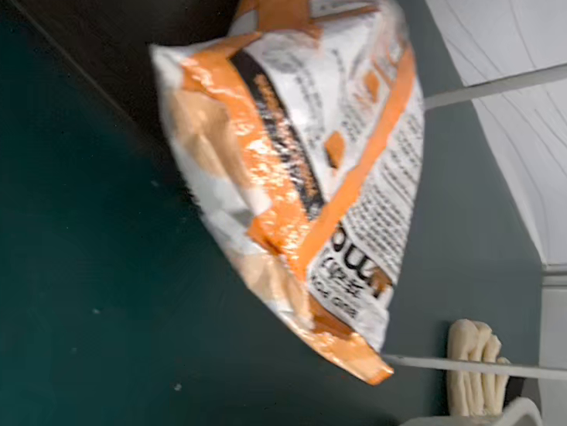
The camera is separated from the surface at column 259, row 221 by 16.8 centimeters.
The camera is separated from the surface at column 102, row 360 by 18.5 centimeters.
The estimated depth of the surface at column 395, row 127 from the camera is 22.3 centimeters.
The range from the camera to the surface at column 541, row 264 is 84.6 centimeters.
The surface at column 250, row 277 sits 17.9 centimeters from the camera.
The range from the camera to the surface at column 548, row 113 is 61.1 centimeters.
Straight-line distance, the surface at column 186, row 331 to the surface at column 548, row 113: 53.9 centimeters.
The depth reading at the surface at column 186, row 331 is 21.9 centimeters.
